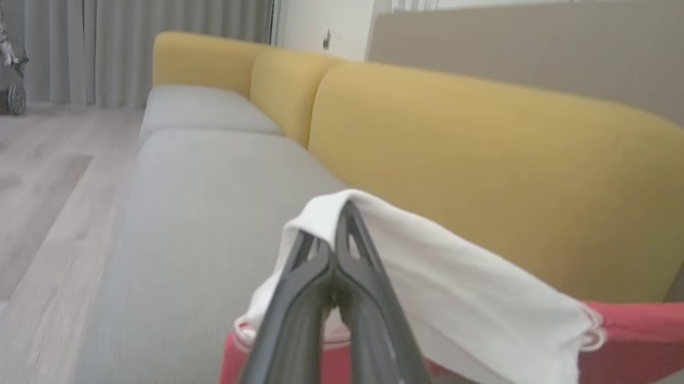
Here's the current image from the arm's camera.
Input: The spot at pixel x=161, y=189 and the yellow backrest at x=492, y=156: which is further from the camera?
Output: the spot at pixel x=161, y=189
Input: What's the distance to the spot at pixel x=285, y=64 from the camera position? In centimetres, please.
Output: 175.1 cm
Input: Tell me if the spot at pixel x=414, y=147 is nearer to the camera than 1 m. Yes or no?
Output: yes
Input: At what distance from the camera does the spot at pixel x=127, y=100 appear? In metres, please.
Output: 3.042 m
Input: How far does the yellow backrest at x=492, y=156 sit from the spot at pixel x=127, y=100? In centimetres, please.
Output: 323.2 cm
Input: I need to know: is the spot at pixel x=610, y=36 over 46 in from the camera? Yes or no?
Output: no
